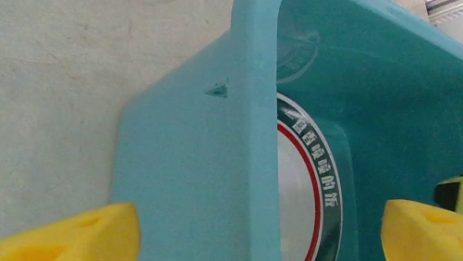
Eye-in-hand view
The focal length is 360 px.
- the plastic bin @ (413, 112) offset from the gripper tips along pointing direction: 26.7 centimeters
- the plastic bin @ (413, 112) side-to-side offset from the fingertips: 16.8 centimeters right
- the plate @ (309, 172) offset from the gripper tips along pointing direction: 19.0 centimeters
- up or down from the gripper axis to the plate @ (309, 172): down
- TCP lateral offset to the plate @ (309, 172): 4.6 centimeters right
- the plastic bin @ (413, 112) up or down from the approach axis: down
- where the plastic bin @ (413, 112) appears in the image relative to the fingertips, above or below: above
